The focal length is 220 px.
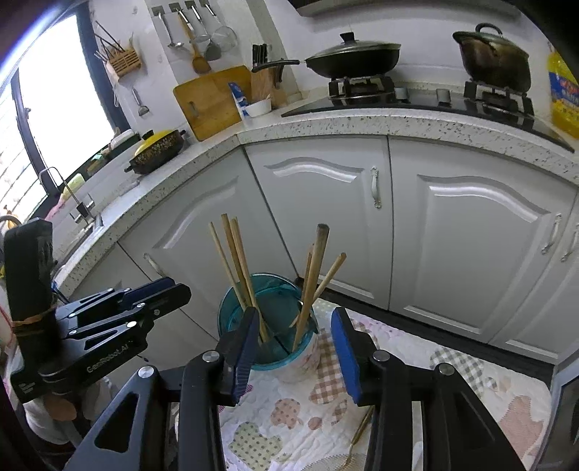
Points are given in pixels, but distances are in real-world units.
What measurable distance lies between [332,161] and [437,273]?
1.356 ft

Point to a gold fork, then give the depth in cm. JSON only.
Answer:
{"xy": [359, 430], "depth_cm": 22.6}

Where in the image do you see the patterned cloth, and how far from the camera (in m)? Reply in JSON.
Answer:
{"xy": [469, 365], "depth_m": 0.224}

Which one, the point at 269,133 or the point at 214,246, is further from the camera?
the point at 214,246

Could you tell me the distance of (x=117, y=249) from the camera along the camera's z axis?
0.43m

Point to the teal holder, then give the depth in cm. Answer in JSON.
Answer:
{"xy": [267, 318], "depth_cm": 30.5}

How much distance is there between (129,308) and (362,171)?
500 mm

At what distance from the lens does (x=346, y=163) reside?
0.48 m

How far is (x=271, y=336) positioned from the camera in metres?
0.30

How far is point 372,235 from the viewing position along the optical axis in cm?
59.7

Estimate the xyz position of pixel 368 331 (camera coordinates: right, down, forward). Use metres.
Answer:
(0.123, 0.119, 0.331)

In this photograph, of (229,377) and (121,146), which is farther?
(121,146)

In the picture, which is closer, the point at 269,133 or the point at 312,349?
the point at 312,349

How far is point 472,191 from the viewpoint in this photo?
32.2 cm

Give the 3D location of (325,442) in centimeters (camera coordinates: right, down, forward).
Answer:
(4.6, 25.5, 22.7)

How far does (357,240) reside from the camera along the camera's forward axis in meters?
0.65

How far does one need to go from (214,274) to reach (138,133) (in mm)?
831

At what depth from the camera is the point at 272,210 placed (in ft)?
2.66

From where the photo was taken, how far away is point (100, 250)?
0.38m

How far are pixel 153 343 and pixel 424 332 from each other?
94.3 centimetres
